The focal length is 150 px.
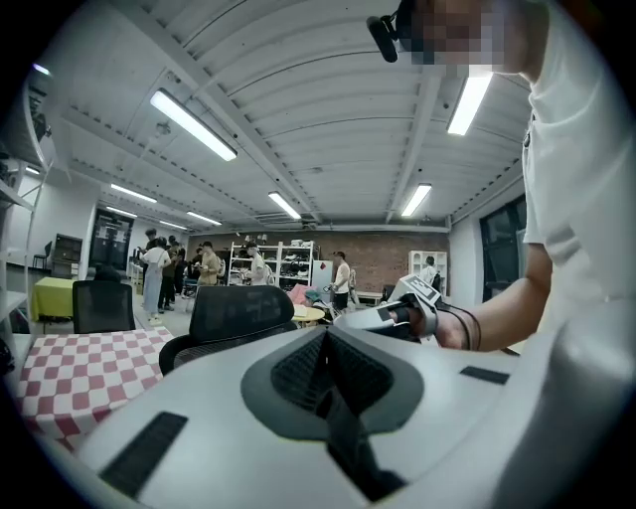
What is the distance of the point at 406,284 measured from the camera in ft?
0.706

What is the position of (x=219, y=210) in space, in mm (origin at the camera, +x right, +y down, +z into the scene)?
(-3182, -1346, 4037)

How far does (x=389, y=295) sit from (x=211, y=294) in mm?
1581

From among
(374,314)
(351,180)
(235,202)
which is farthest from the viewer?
(235,202)

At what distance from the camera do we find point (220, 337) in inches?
13.49

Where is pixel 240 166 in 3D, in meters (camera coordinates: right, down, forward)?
(-1.442, -1.560, 2.275)

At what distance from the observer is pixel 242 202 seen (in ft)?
12.387

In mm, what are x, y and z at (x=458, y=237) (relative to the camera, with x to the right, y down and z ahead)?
(3632, -436, 3148)

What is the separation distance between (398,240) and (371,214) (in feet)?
3.688

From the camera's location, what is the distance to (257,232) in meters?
4.762

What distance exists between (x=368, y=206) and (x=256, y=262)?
289.5 centimetres

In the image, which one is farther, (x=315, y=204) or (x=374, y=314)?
(x=315, y=204)

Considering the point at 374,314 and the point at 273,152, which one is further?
the point at 273,152

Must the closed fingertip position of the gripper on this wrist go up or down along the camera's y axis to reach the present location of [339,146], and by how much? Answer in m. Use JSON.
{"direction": "up", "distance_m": 1.554}

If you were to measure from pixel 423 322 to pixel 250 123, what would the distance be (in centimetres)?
234.8

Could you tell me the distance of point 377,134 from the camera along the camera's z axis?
154.7 cm

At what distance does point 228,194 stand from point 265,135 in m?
2.285

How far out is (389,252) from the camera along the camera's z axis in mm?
4098

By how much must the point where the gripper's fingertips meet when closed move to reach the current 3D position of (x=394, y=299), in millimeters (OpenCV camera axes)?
(117, 27, 128)

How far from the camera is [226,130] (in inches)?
56.99

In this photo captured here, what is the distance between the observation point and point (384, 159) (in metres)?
1.970

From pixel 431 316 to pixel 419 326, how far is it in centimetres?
2.2

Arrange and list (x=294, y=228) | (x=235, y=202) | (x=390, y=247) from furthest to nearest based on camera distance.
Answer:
(x=294, y=228) → (x=390, y=247) → (x=235, y=202)

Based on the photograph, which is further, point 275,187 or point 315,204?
point 315,204

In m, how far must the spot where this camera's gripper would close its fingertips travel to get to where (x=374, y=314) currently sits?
0.099

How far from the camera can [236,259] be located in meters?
4.595

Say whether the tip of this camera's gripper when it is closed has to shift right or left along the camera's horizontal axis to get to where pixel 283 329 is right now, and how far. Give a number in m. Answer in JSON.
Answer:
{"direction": "left", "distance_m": 0.175}
